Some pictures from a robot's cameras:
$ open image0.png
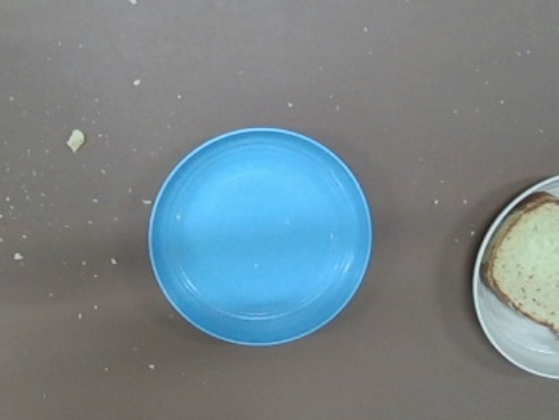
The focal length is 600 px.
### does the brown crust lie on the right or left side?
Right

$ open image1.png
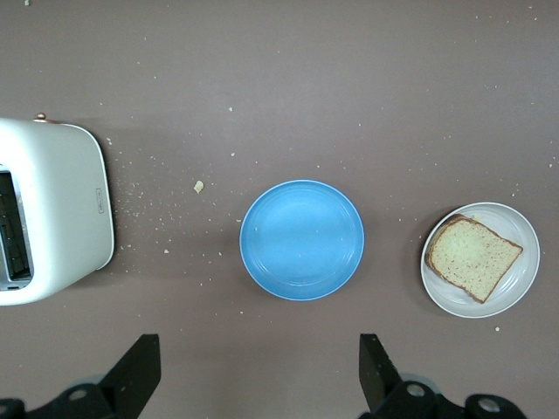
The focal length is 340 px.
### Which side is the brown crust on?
Right

